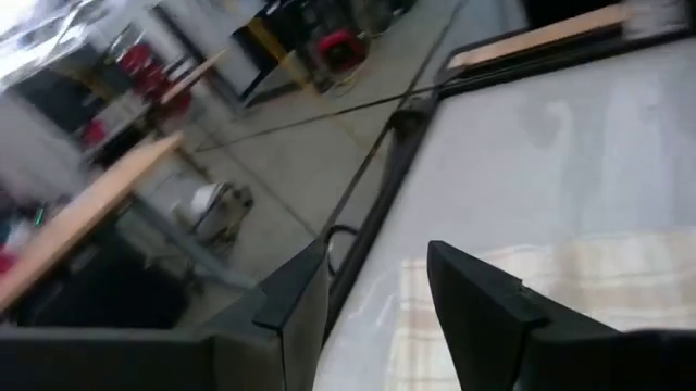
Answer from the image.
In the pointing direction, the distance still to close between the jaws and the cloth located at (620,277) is 15.0 centimeters.
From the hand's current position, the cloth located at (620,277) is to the right.
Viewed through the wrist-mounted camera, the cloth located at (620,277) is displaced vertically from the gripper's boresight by 10.1 centimeters down.
